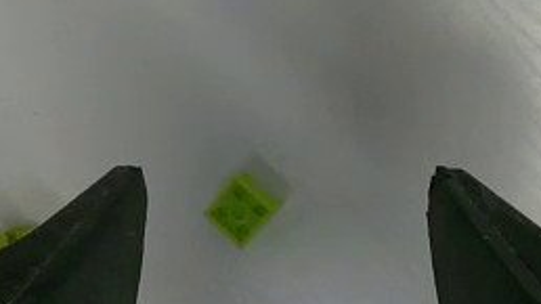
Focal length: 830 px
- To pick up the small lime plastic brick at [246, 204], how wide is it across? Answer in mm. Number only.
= 16
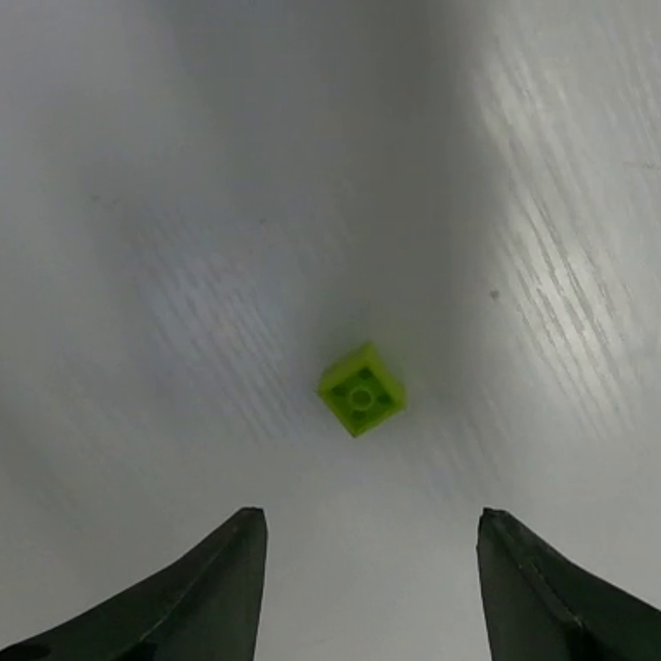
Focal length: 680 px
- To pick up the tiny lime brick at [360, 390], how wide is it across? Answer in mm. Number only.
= 17
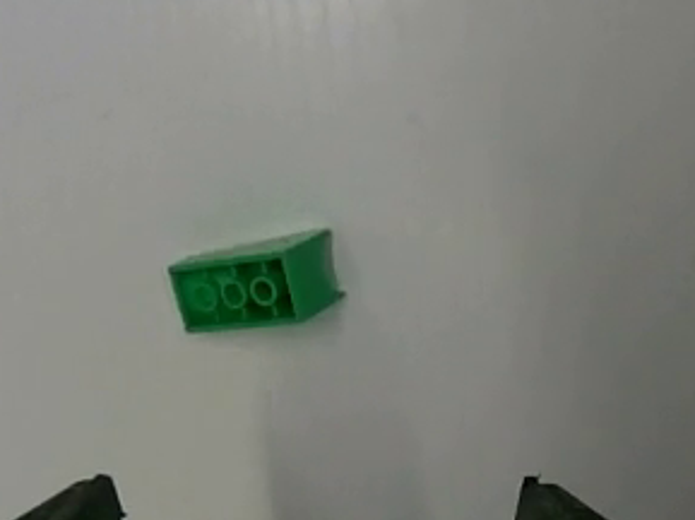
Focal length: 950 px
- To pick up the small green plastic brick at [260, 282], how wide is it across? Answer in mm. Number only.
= 18
